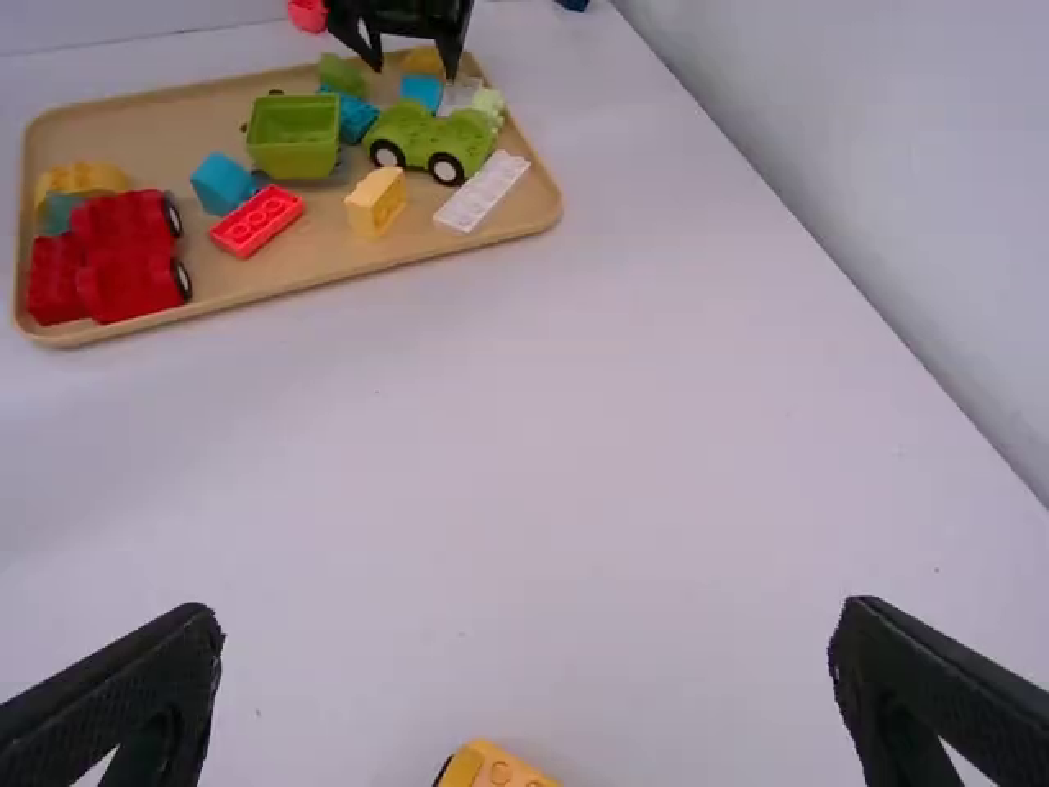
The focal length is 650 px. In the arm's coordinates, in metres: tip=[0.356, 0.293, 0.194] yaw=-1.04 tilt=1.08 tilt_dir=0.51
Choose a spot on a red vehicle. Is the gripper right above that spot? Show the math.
Red vehicle: pixel (128, 274)
Going straight down, the gripper lands: below the image
Gap right in the image ≈ -0.245 m
Gap up in the image ≈ 0.274 m
Image right, in the arm's axes = (cos(yaw), sin(yaw)) = (cos(-1.04), sin(-1.04)) = (0.506, -0.862)
Image up, in the arm's axes = (-sin(yaw), cos(yaw)) = (0.862, 0.506)
Move = gap right × image right + gap up × image up = -0.245 × (0.506, -0.862) + 0.274 × (0.862, 0.506) = (0.112, 0.350) m
Target = tip + move = (0.356, 0.293) + (0.112, 0.350) = (0.468, 0.643) m
Distance to move = √(0.112² + 0.350²) = 0.367 m
Lined up (within 0.02 m)? 0.367 ≥ 0.02, so no
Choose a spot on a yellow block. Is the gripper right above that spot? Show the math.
Yellow block: pixel (377, 200)
Going straight down, the gripper lands: below the image
Gap right in the image ≈ -0.098 m
Gap up in the image ≈ 0.351 m
Image right, in the arm's axes = (cos(yaw), sin(yaw)) = (cos(-1.04), sin(-1.04)) = (0.506, -0.862)
Image up, in the arm's axes = (-sin(yaw), cos(yaw)) = (0.862, 0.506)
Move = gap right × image right + gap up × image up = -0.098 × (0.506, -0.862) + 0.351 × (0.862, 0.506) = (0.253, 0.262) m
Target = tip + move = (0.356, 0.293) + (0.253, 0.262) = (0.609, 0.555) m
Distance to move = √(0.253² + 0.262²) = 0.364 m
Lined up (within 0.02 m)? 0.364 ≥ 0.02, so no
